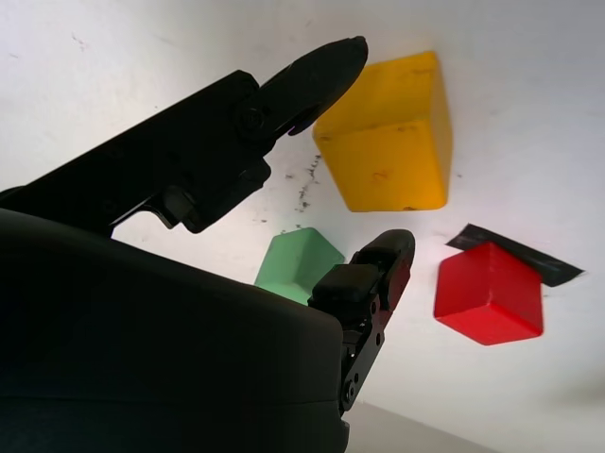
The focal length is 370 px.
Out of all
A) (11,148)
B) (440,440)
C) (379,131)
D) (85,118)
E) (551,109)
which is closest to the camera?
(379,131)

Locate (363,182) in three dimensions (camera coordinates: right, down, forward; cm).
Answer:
(2.3, -2.0, 16.2)

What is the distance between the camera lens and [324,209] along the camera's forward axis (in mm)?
268

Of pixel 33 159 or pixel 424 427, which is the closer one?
pixel 33 159

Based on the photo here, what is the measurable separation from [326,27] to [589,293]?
0.25m

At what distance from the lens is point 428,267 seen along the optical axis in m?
0.29

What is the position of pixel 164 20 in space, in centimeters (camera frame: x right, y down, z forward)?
(-7.3, -10.4, 18.4)

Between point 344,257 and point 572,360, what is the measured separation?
24.1 centimetres

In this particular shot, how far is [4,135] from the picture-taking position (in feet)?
1.04

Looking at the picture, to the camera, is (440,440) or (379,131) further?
(440,440)

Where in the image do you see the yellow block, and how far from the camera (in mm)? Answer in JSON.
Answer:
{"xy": [387, 131], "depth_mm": 137}

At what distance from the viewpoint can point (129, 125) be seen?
0.836 feet

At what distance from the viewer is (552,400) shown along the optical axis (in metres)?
0.44

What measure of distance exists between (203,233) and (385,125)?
252mm

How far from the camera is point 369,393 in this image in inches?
26.33

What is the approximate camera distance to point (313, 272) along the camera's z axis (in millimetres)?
279

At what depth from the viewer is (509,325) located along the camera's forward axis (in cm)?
22.7

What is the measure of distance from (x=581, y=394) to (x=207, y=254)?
1.410 ft
